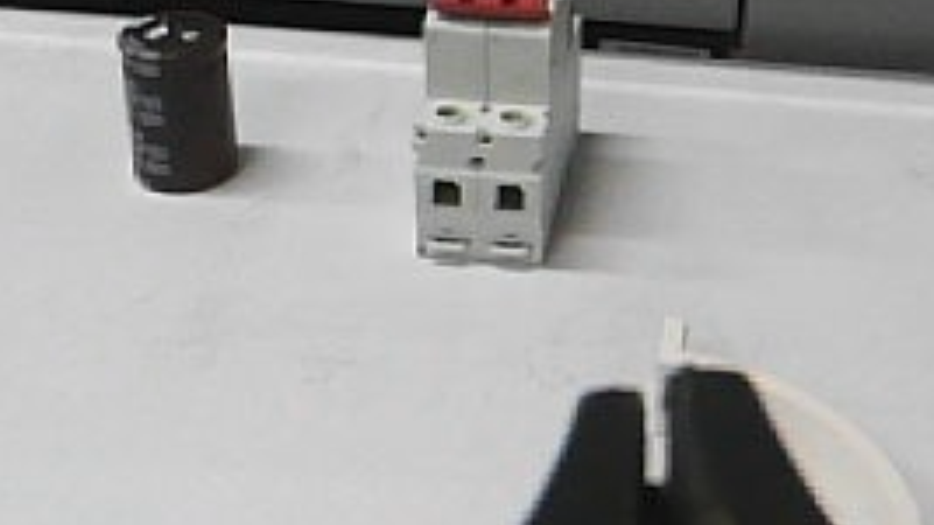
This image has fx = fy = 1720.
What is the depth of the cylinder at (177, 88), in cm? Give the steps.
Actual size ≈ 5.3 cm
Endpoints: (170, 11), (187, 189)
Size in pixels = sqrt((187 - 170)^2 + (189 - 11)^2) = 179 px
Depth = focal length * actual size / size in pixels = 1720 * 5.3 / 179 = 50.9 cm
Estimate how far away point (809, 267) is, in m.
0.488
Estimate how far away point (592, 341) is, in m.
0.454
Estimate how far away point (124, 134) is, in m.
0.541
